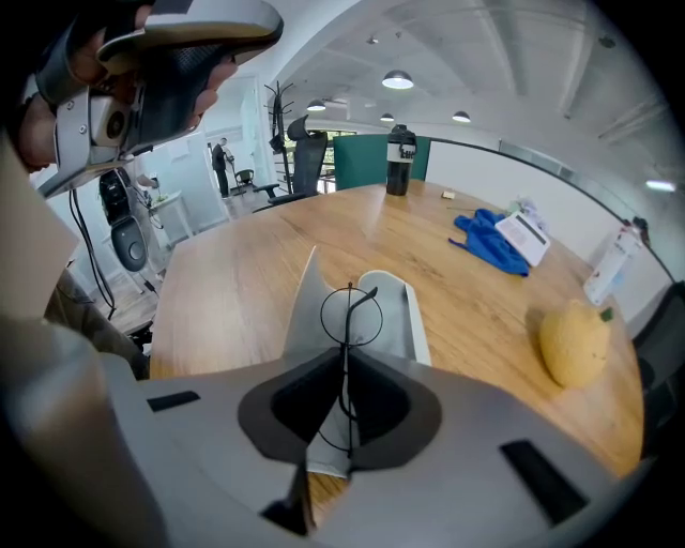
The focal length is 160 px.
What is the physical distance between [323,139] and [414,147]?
2.733 ft

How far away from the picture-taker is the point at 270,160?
2434mm

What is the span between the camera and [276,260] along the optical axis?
230 mm

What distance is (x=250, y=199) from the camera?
325.3 cm

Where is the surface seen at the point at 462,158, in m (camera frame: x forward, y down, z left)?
(0.515, -0.479, -0.503)

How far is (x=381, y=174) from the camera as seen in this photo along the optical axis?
864 millimetres

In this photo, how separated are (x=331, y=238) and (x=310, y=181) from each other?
41.83 inches

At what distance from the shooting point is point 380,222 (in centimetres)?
32.4

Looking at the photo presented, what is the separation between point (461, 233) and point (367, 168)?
2.737 ft

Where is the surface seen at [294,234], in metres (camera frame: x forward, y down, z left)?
(0.287, -0.066, 0.094)

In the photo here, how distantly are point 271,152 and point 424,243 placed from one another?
330.4 cm

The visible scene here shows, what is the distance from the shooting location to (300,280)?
0.648 ft

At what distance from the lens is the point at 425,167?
2.205 feet

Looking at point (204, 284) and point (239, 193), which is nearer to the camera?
point (204, 284)

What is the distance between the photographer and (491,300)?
0.16 metres

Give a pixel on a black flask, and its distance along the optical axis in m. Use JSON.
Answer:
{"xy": [400, 158], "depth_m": 0.393}

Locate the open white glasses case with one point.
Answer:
[391, 304]

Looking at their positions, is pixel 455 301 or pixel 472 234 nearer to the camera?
pixel 455 301

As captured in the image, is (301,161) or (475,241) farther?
(301,161)
